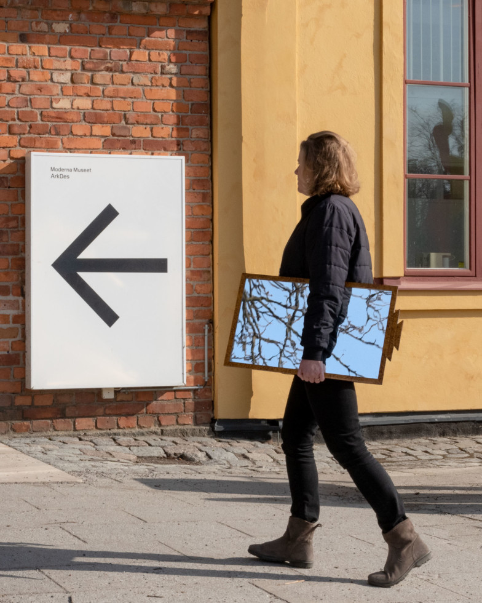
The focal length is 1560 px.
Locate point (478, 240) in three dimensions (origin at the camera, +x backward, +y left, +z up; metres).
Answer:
(-14.14, -2.15, 0.56)

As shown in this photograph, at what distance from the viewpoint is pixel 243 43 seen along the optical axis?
504 inches

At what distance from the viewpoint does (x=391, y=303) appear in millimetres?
6535

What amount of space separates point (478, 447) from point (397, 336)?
265 inches

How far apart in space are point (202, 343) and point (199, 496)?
3766mm

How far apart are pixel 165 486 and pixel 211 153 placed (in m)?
4.04

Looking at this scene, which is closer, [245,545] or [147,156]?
[245,545]

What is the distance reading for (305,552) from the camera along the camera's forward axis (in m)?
6.76

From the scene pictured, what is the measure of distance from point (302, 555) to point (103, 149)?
254 inches

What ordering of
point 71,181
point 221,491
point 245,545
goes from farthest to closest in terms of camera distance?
point 71,181 → point 221,491 → point 245,545

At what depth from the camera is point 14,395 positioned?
1225 centimetres

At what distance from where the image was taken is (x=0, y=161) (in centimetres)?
1222

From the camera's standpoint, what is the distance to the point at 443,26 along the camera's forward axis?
46.6ft

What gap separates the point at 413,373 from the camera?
13.6 m

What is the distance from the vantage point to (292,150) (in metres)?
13.0

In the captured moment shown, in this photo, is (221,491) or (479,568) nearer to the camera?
(479,568)

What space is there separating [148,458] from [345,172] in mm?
5426

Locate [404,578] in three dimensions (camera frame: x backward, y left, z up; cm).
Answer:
(-645, -68, -115)

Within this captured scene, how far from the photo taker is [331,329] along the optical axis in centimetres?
636

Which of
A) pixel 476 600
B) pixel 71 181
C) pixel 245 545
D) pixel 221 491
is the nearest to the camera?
pixel 476 600

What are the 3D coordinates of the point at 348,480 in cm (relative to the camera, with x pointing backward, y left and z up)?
(-1085, -75, -124)

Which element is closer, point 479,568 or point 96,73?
point 479,568

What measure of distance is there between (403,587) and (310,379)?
93 cm
